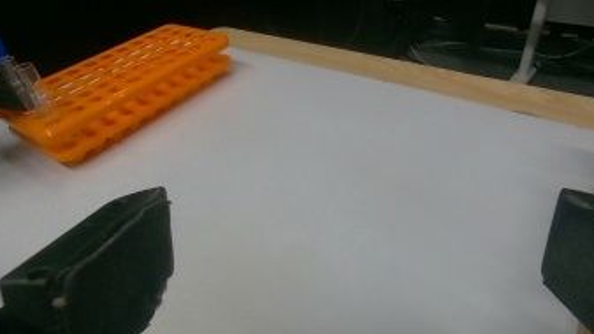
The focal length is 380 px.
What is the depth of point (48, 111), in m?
0.367
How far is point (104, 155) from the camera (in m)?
0.389
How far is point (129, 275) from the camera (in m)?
0.069
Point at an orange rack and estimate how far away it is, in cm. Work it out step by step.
Pixel: (116, 88)
Endpoints: (29, 141), (209, 32)
Size in pixels = √((209 − 29)² + (141 − 32)²) = 210 px
Real size ≈ 24.1 cm
Depth = focal length × real size / size in pixels = 380 × 24.1 / 210 = 43.6 cm
